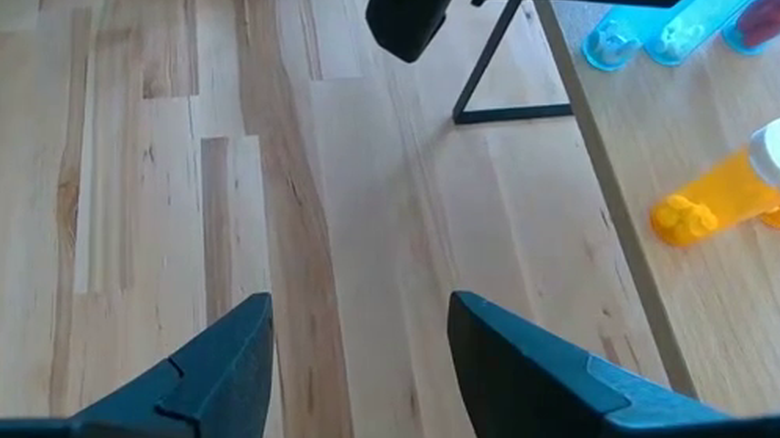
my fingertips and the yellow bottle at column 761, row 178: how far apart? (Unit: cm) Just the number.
15.4
